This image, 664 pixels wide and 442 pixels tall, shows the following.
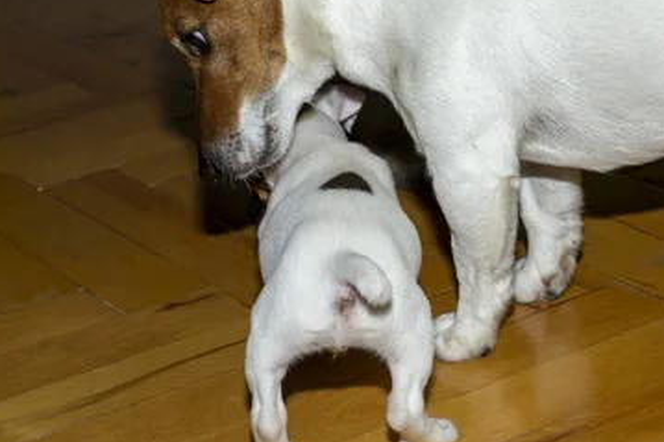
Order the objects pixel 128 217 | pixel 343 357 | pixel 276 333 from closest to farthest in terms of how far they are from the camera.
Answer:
pixel 276 333, pixel 343 357, pixel 128 217

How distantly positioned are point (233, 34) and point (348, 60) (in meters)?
0.18

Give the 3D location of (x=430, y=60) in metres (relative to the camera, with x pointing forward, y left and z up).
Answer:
(2.37, -0.14, 0.23)

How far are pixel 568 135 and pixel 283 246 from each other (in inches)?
18.0

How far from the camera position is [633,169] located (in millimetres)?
3231

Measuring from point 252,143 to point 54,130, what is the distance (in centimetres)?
122

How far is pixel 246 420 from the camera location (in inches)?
96.6

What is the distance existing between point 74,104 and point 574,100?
174cm

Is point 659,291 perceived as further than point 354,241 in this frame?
Yes

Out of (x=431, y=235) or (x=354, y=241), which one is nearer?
(x=354, y=241)

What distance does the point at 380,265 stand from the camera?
7.23 ft

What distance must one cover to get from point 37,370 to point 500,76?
89cm

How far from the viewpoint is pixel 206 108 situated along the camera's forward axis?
260 centimetres

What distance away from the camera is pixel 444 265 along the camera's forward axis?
9.59ft

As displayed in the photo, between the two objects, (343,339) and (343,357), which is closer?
(343,339)

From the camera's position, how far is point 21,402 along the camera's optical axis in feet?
8.44

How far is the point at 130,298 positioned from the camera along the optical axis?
289cm

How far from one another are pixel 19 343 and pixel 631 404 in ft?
3.33

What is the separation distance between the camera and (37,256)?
3.08 m

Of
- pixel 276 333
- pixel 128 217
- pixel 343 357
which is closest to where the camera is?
pixel 276 333

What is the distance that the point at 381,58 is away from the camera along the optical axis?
248 centimetres

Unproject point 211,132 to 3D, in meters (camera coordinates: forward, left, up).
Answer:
(2.60, 0.19, 0.14)

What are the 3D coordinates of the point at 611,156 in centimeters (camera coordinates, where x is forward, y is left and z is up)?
(245, -41, 10)
